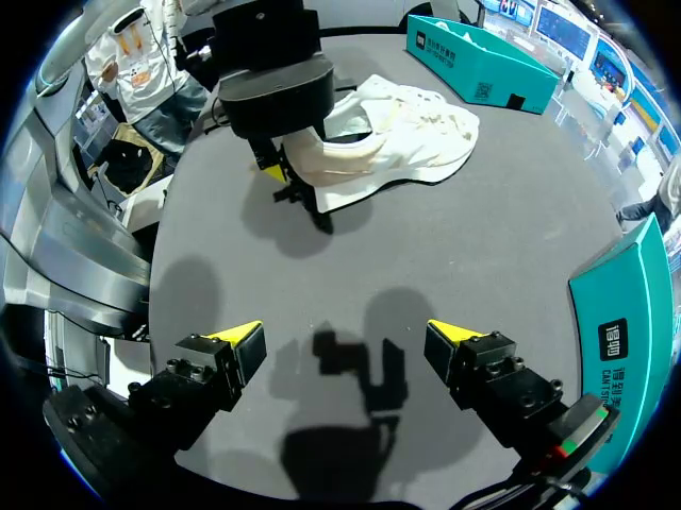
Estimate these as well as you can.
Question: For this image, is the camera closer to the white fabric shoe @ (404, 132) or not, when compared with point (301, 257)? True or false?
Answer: True

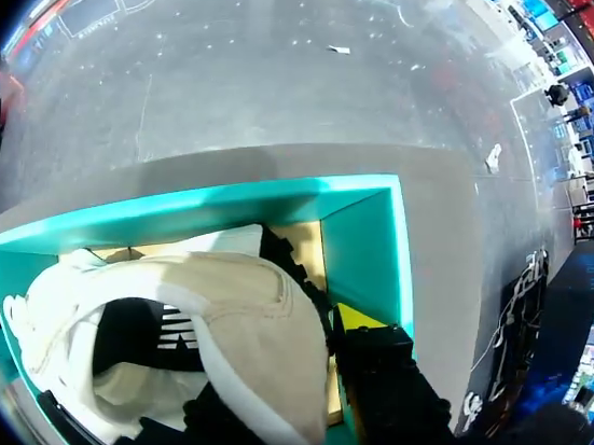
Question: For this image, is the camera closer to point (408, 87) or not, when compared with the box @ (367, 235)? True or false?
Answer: False

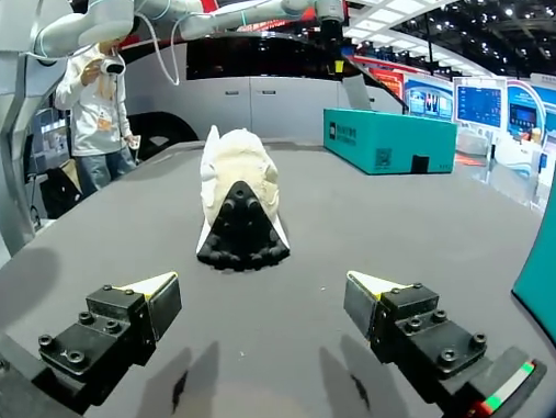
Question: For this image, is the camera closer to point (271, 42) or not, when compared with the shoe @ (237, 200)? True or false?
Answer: False

